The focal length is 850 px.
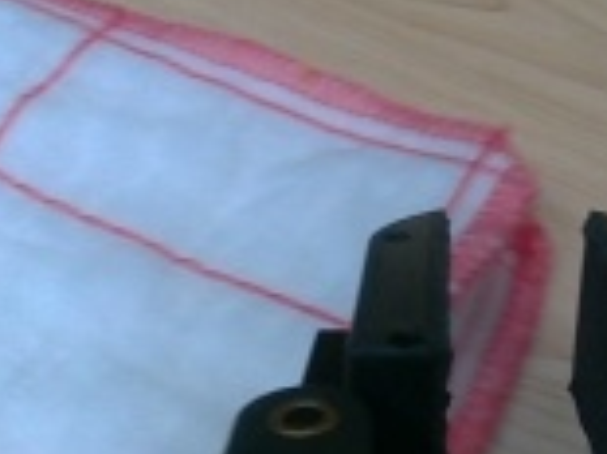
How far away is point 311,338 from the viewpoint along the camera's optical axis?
5.59 inches

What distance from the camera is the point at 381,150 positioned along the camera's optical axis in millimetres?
163

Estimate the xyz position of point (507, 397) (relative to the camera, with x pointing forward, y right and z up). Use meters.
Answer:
(0.145, 0.036, -0.030)

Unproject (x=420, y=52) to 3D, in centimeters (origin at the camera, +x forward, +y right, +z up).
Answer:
(18.5, 2.6, 3.8)

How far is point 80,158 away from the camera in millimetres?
164

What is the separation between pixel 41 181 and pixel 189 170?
0.03 meters

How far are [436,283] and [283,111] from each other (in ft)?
0.29

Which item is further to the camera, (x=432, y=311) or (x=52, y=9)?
(x=52, y=9)

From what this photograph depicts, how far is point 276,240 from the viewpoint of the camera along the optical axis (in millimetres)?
152

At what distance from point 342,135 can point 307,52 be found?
0.03m

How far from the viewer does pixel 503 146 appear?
166 mm

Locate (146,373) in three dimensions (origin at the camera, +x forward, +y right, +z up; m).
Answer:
(0.142, -0.025, -0.024)

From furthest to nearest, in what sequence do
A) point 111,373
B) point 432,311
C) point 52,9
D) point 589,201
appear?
point 52,9 → point 589,201 → point 111,373 → point 432,311

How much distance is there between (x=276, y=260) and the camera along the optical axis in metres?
0.15

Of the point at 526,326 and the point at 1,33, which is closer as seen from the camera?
the point at 526,326

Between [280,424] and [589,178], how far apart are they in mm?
116

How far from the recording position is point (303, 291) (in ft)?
0.48

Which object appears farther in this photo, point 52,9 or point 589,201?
point 52,9

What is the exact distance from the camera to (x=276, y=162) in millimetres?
160

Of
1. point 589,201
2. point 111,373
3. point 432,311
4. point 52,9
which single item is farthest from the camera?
point 52,9

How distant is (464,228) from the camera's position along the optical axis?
0.492ft

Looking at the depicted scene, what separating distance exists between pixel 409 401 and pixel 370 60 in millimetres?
121

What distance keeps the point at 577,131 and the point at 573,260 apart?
3.1 cm
